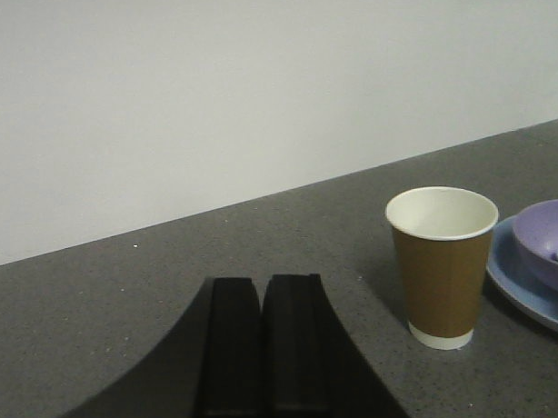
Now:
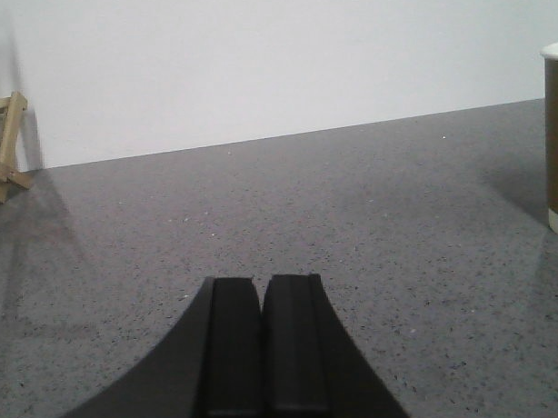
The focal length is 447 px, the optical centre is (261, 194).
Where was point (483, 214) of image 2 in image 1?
[362, 319]
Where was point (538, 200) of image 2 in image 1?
[400, 297]
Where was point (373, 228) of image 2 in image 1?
hidden
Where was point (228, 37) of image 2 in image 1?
[120, 140]
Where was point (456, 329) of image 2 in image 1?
out of view
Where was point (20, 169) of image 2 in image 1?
out of view
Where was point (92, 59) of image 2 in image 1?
out of view
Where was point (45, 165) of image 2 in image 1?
out of view
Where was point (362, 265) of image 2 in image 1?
hidden
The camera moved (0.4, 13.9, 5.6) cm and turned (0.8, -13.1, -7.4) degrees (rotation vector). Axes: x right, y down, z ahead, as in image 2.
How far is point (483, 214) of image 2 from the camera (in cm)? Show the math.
Match in image 1: (362, 319)
Lens distortion: small
With the camera's turn undone = (362, 319) rotated by (-0.8, 13.1, 7.4) degrees = (458, 356)
Shift in y = 356 - 214 = 142 px
Pixels from centre = 356 - 194 = 162 px
Depth = (focal length * move down - pixels from centre * move ahead) / shift = (447 * 13.9 - 162 * 5.6) / 142 = (6213.3 - 907.2) / 142 = 5306.1 / 142 = 37.4 cm
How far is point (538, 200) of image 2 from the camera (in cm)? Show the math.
Match in image 1: (400, 297)
Lens distortion: small
With the camera's turn undone = (400, 297) rotated by (-0.8, 13.1, 7.4) degrees = (506, 341)
Shift in y = 341 - 200 = 141 px
Pixels from centre = 341 - 194 = 147 px
Depth = (focal length * move down - pixels from centre * move ahead) / shift = (447 * 13.9 - 147 * 5.6) / 141 = (6213.3 - 823.2) / 141 = 5390.1 / 141 = 38.2 cm
